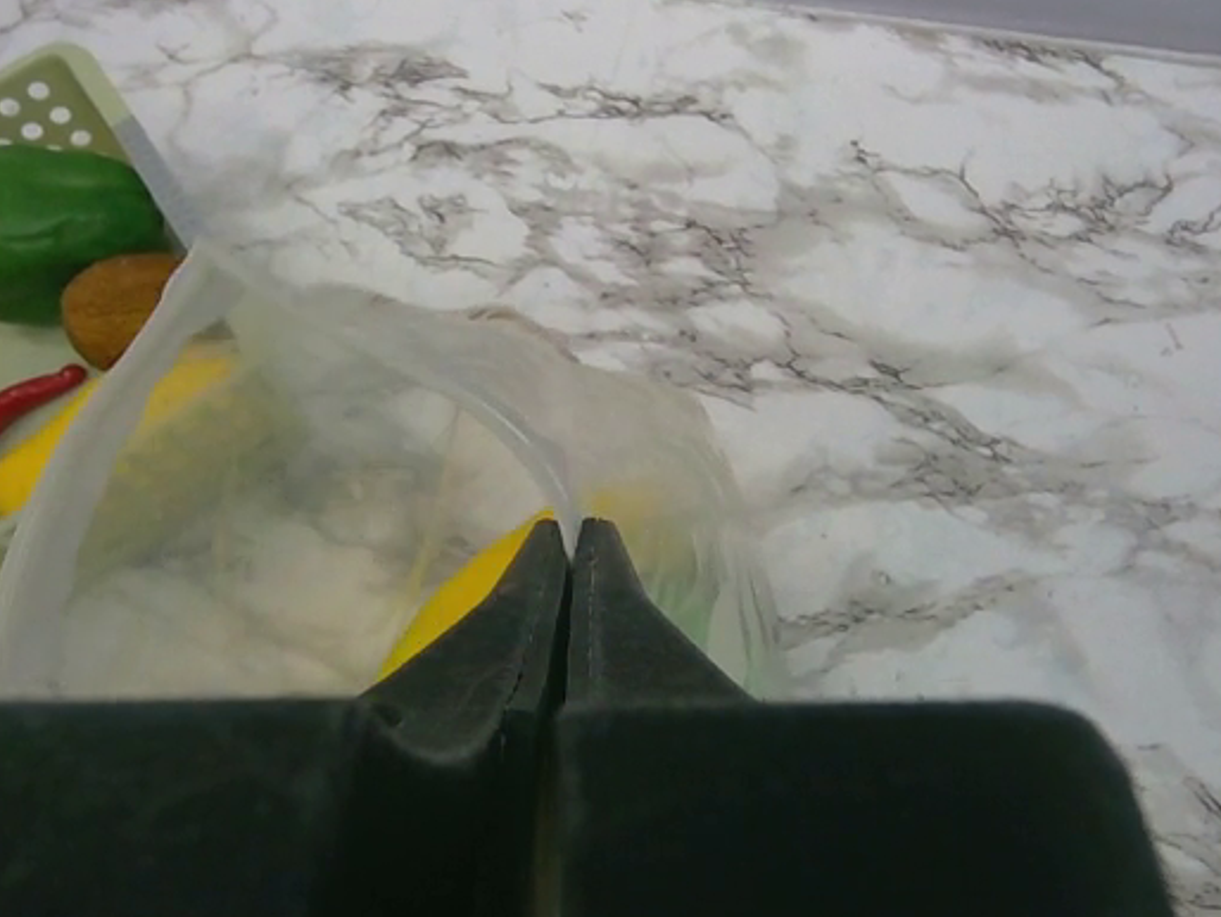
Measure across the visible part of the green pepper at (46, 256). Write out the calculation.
Actual size ~ 7.7 cm
Endpoints: (46, 150), (46, 321)
Size in the image = 321 - 150 = 171 px
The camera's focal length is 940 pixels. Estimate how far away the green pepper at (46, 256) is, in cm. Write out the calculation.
Distance from the camera = focal length * actual size / size in the image = 940 * 7.7 / 171 = 42.3 cm
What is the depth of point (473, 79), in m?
0.494
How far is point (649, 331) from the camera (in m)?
0.427
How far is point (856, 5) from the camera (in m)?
0.496
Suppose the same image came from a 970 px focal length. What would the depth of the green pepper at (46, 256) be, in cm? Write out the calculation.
Distance from the camera = focal length * actual size / size in the image = 970 * 7.7 / 171 = 43.7 cm
